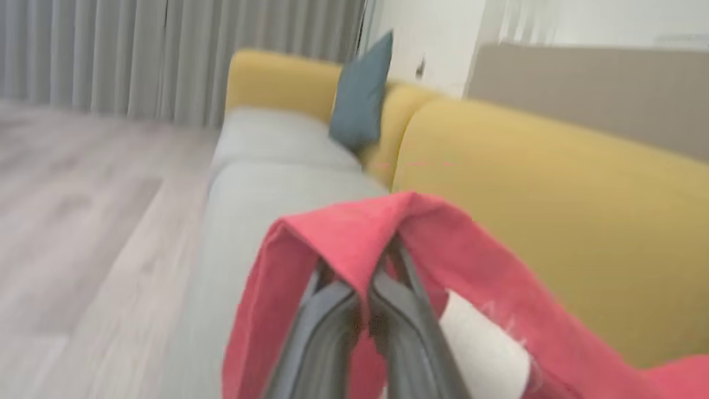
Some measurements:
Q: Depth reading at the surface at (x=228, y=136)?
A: 178 cm.
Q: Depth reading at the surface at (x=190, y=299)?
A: 67 cm.
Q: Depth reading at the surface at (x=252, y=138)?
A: 171 cm.
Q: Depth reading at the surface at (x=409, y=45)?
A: 241 cm.
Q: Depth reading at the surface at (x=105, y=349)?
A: 98 cm.
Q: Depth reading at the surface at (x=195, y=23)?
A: 320 cm.
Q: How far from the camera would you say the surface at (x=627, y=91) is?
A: 100 cm.
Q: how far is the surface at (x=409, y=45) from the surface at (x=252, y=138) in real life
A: 120 cm.
